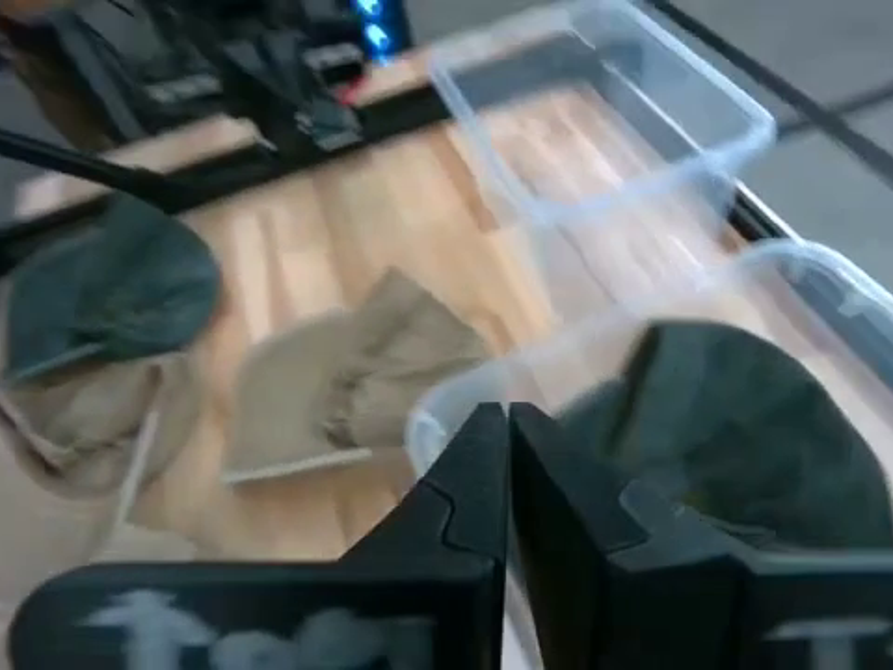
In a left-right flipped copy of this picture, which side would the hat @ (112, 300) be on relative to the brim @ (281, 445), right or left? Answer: Right.
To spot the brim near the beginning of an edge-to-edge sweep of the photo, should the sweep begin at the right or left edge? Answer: Left.
